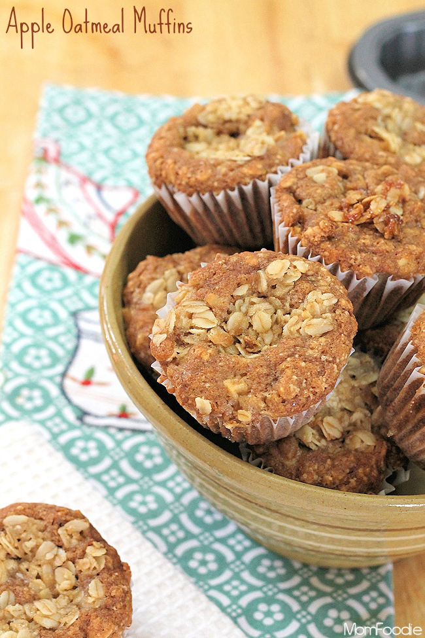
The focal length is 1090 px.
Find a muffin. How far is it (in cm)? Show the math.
Pixel: (254, 344)
Endpoints: (176, 395), (342, 287)
Size in pixels = √((342 - 176)² + (395 - 287)²) = 198 px
True size ≈ 6.9 cm
Distance from the camera = focal length · true size / size in pixels = 1090 · 6.9 / 198 = 38.0 cm
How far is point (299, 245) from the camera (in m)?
0.404
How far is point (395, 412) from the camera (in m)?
0.403
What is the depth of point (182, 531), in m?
0.474
